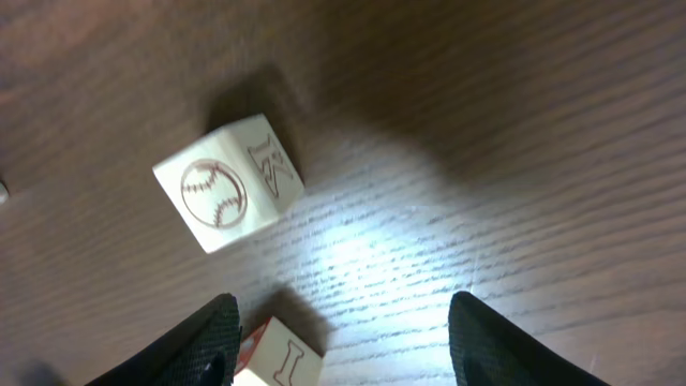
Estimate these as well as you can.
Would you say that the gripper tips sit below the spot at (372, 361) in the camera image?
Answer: no
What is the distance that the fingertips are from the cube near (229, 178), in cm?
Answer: roughly 4.9cm
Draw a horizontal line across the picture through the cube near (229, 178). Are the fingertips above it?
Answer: no
